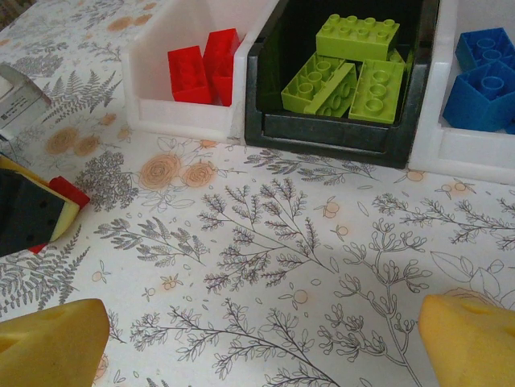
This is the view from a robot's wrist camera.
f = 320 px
Input: Could the gripper sweep through the whole right half of the photo and hit the lime green legos?
Output: Yes
Input: Which direction of camera yaw, left or right, would bring the lime green legos closer to the middle of the image?
Output: Right
